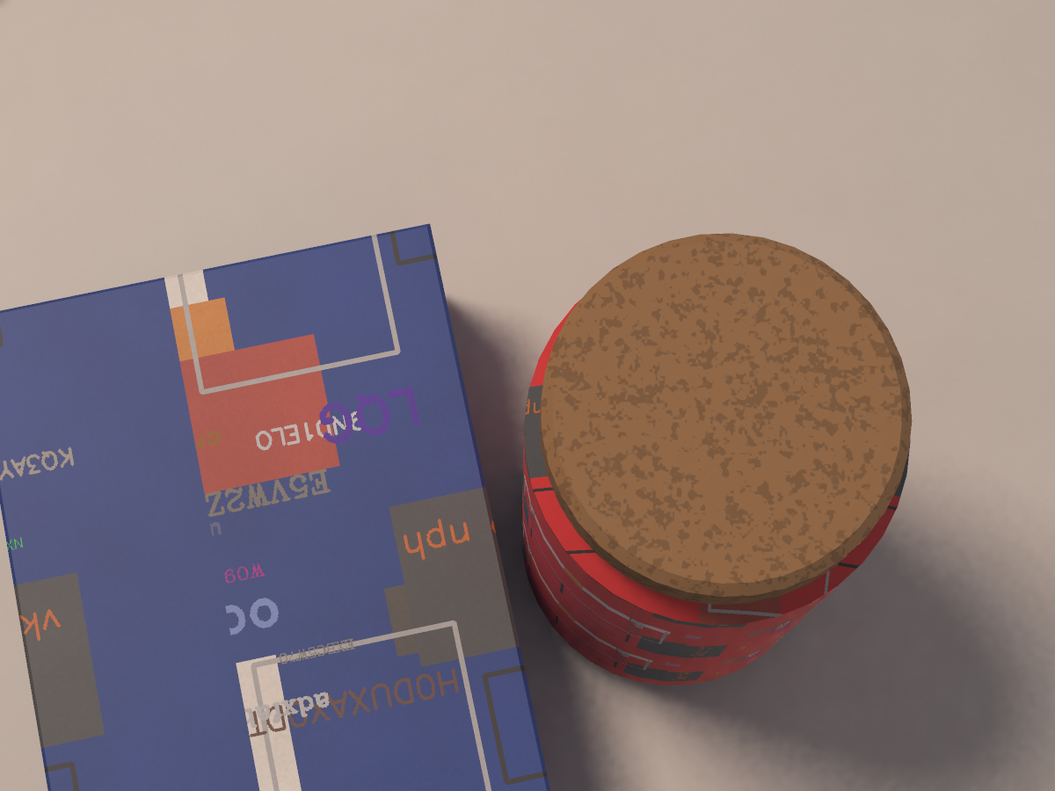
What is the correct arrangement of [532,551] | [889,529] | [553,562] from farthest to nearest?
[889,529], [532,551], [553,562]

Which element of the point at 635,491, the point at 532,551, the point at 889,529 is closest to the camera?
the point at 635,491

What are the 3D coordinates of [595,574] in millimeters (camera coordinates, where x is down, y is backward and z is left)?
(32, -405, -12)

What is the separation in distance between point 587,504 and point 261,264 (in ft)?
0.433

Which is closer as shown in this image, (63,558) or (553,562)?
(553,562)

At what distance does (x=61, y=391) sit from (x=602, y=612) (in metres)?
0.131

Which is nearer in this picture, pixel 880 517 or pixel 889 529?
pixel 880 517

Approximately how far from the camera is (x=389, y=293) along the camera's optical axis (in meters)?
0.490

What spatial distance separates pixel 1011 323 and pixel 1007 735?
9.9cm

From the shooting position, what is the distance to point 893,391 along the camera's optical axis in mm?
392

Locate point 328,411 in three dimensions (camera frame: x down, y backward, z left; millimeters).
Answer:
(3, -484, 42)

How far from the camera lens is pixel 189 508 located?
1.574 feet

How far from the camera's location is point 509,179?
0.558 metres

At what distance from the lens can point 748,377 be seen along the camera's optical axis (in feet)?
1.288

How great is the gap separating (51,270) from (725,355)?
220mm

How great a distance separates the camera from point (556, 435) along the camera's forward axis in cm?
39.0

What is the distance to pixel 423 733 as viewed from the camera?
0.470 meters

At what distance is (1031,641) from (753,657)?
0.242ft

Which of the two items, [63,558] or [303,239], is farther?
[303,239]

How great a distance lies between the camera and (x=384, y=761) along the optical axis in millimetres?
469

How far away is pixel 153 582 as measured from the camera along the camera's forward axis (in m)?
0.476

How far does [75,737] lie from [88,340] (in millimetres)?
84

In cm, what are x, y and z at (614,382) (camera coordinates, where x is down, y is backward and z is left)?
(-0.2, -39.2, -1.5)
